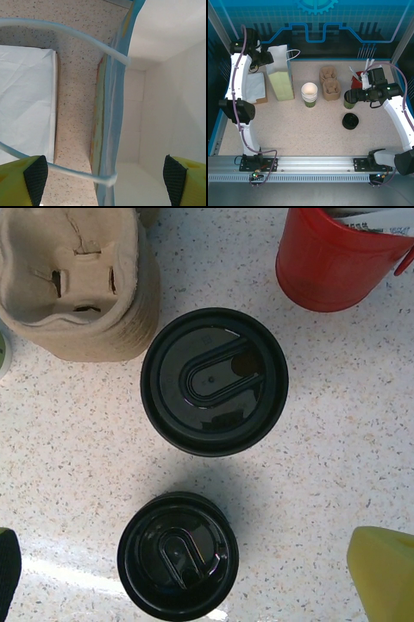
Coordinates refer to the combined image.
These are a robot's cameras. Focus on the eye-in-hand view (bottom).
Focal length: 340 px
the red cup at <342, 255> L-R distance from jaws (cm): 10.6 right
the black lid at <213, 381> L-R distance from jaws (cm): 1.9 right
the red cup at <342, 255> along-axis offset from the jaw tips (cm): 17.5
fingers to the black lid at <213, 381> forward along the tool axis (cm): 11.3
